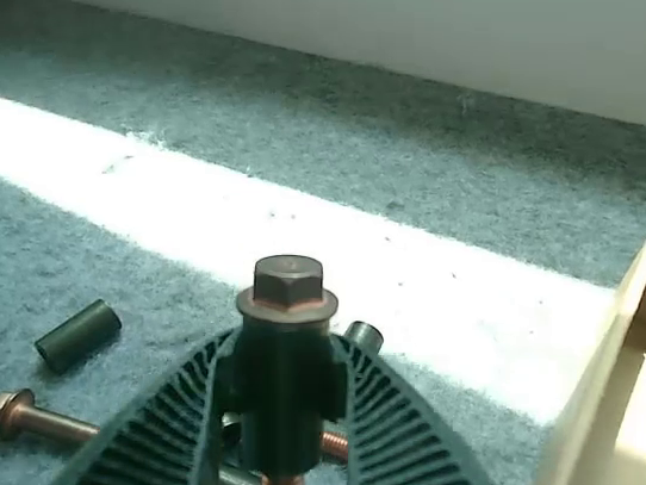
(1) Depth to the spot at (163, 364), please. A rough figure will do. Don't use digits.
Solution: twenty-five centimetres
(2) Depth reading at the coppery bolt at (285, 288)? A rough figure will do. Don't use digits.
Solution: ten centimetres
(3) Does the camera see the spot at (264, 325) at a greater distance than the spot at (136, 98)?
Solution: no
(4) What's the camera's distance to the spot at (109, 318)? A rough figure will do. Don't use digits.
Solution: twenty-five centimetres
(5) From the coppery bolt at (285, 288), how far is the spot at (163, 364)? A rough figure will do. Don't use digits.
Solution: seventeen centimetres
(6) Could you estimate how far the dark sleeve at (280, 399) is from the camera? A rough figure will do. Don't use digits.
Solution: eleven centimetres
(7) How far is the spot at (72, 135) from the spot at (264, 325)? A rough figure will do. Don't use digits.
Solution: thirty-four centimetres
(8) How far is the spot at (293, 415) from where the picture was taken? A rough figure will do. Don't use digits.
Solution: eleven centimetres
